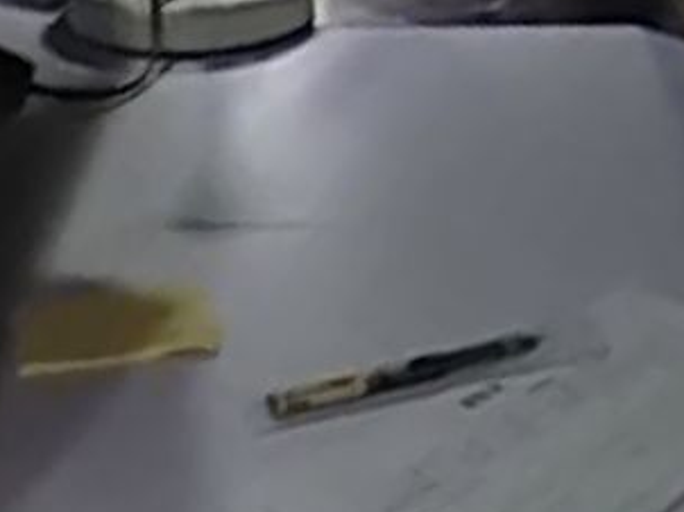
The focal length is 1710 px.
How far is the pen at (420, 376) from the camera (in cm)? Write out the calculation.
Opposite edges: (266, 410), (541, 340)
Actual size parallel to the image plane ≈ 10.4 cm
Size in the image = √((541 - 266)² + (410 - 340)²) = 284 px
Depth = focal length · actual size / size in the image = 1710 · 10.4 / 284 = 62.6 cm
